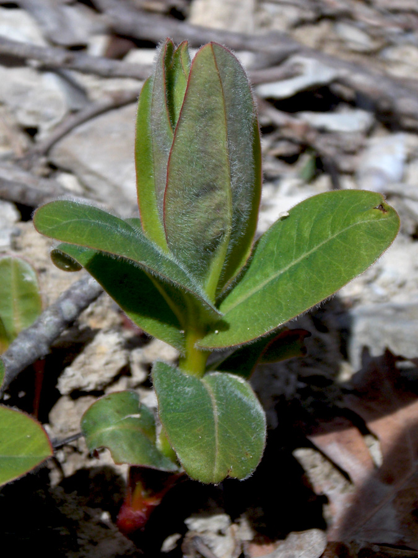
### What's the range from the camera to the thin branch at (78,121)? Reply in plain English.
The range from the camera to the thin branch at (78,121) is 27.5 centimetres.

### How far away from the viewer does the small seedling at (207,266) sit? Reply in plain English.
The distance from the camera to the small seedling at (207,266) is 15.9 centimetres.

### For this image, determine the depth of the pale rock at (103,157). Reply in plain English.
From where the picture was taken, the pale rock at (103,157) is about 26.6 centimetres away.

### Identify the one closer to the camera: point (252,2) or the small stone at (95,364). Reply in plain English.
In this photo, of point (252,2) and the small stone at (95,364), the one closer to the camera is the small stone at (95,364).

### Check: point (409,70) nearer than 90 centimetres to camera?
Yes.

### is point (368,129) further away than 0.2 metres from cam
Yes.

